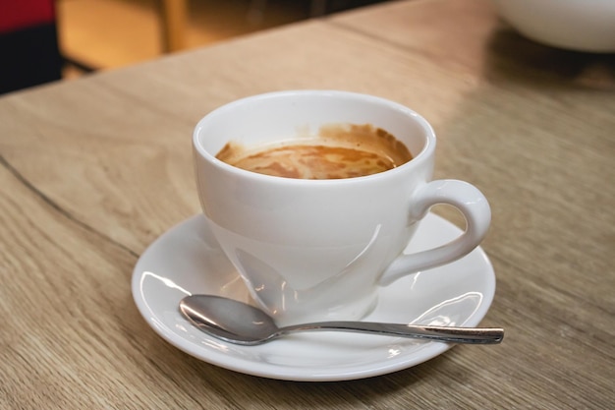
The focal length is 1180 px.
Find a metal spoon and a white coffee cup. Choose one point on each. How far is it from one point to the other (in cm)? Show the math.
Metal spoon: pixel (265, 327), depth ≈ 44.8 cm
White coffee cup: pixel (325, 217), depth ≈ 42.1 cm
Gap in the image plane ≈ 4.8 cm
Depth gap = 44.8 - 42.1 = 2.7 cm
Distance = √(gap in the image plane² + depth gap²) = √(4.8² + 2.7²) = 5.5 cm
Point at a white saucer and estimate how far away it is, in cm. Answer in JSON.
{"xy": [308, 350], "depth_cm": 43.8}
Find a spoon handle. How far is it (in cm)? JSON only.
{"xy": [409, 331], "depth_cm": 42.7}
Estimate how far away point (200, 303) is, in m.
0.452
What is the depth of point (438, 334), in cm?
42.3
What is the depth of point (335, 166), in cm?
48.1
